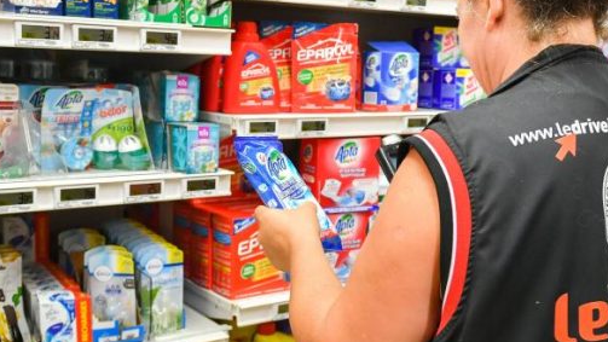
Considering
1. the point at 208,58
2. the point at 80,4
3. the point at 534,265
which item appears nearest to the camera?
the point at 534,265

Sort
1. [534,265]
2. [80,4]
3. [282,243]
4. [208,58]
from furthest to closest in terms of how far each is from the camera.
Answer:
[208,58]
[80,4]
[282,243]
[534,265]

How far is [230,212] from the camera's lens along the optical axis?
7.92ft

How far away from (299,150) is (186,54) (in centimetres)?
56

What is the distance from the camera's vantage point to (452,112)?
3.99 ft

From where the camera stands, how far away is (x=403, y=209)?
3.69 ft

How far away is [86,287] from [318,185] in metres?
0.77

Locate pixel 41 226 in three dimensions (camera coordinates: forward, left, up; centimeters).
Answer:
(244, 76, -17)

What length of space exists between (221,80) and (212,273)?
583 millimetres

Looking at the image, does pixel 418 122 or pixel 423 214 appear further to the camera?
pixel 418 122

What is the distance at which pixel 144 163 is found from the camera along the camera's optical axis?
7.56 feet

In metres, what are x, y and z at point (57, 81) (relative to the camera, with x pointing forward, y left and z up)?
(2.31, 0.67, 0.24)

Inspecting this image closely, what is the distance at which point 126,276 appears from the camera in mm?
2224

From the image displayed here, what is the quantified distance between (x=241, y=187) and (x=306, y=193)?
21.3 inches

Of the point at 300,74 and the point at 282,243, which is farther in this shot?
the point at 300,74

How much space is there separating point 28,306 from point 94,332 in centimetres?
18

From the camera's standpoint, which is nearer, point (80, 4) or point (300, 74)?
point (80, 4)

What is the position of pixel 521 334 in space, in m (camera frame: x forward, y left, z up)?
(1.11, -0.31, -0.23)

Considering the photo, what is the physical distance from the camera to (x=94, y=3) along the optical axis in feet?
7.04

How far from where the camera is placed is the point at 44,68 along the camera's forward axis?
237cm

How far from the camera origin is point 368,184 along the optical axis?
2666 mm

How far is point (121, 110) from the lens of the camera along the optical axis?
90.1 inches

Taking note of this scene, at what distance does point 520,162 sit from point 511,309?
0.21 meters
